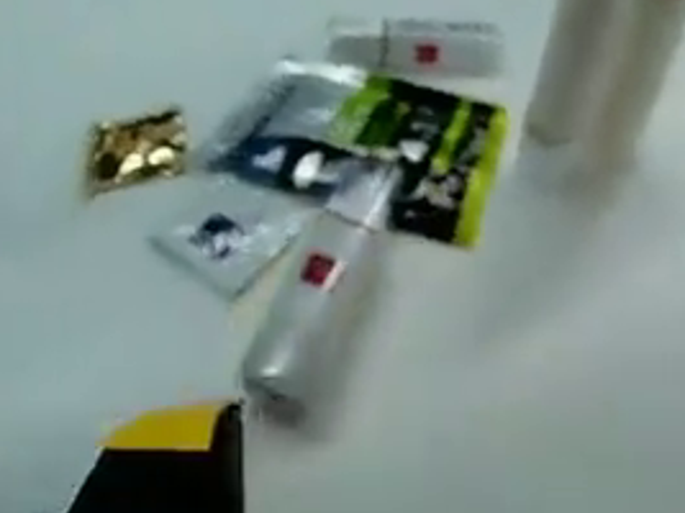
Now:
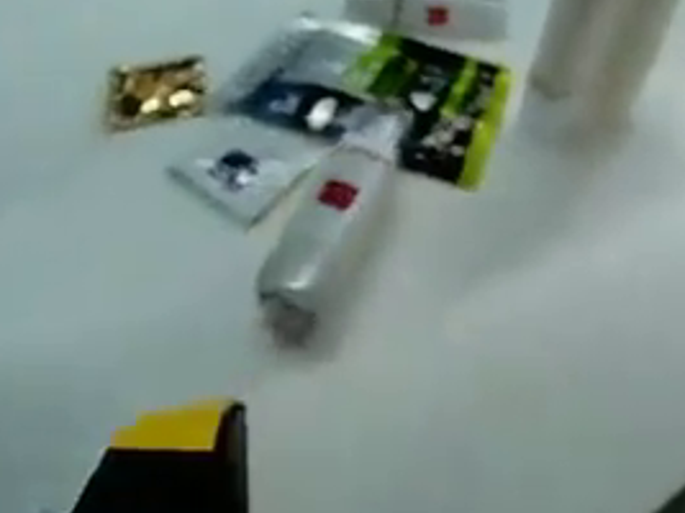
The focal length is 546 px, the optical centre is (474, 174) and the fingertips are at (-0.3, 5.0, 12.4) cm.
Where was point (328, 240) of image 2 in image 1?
[310, 323]
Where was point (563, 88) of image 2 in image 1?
[561, 134]
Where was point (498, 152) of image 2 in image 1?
[495, 204]
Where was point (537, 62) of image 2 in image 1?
[533, 108]
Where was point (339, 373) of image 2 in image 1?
[337, 456]
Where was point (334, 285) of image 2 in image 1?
[320, 369]
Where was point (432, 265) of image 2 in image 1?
[428, 333]
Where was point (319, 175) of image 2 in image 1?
[302, 247]
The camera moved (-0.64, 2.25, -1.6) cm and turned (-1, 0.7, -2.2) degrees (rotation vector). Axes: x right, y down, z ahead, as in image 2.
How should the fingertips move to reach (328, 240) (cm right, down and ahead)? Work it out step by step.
In image 1: (310, 323)
Lens distortion: too large to triangulate
Estimated depth ≈ 20.3 cm
Right of the camera ≈ -5.6 cm
Down from the camera ≈ 2.6 cm
From the fingertips = (right, down, depth) - fingertips = (-5.6, 2.6, 20.3) - (-0.3, 5.0, 12.4) = (-5.3, -2.4, 7.9) cm
Between the fingers? no
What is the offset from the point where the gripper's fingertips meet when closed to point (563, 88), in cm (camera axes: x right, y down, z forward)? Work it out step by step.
In image 1: (561, 134)
Lens distortion: small
Without the rotation = (561, 134) rotated by (1, -0.7, 2.2) degrees = (556, 128)
Disparity in y = 128 - 88 = 40 px
Pixels from centre = 128 - 174 = -46 px
Depth = (focal length · move down - pixels from centre · move ahead) / disparity = (546 · 2.25 - (-46) · (-1.6)) / 40 = (1228.5 - 73.6) / 40 = 1154.9 / 40 = 28.9 cm
Right of the camera = (x - centre x) · depth / focal length = (563 - 474) · 28.9 / 546 = 4.7 cm
Down from the camera = (y - centre y) · depth / focal length = (88 - 174) · 28.9 / 546 = -4.6 cm
From the fingertips = (right, down, depth) - fingertips = (4.7, -4.6, 28.9) - (-0.3, 5.0, 12.4) = (5.0, -9.6, 16.5) cm
Between the fingers? no
